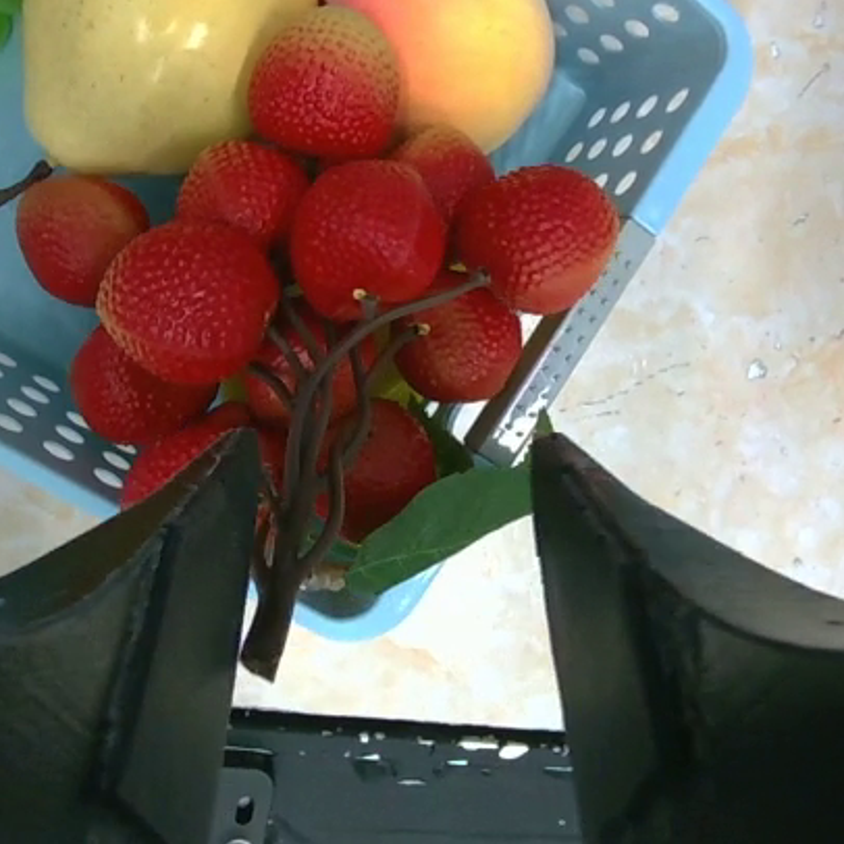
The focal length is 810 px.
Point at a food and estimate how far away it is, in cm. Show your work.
Position in the image: (341, 246)
Edge pixels: (291, 260), (438, 210)
Apparent size = √((438 - 291)² + (260 - 210)²) = 155 px
Actual size ≈ 3.6 cm
Depth = focal length × actual size / apparent size = 810 × 3.6 / 155 = 18.8 cm
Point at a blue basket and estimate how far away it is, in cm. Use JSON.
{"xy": [653, 38], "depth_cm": 24.8}
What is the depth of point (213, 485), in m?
0.116
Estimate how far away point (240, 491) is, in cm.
13.2
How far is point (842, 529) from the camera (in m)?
0.358
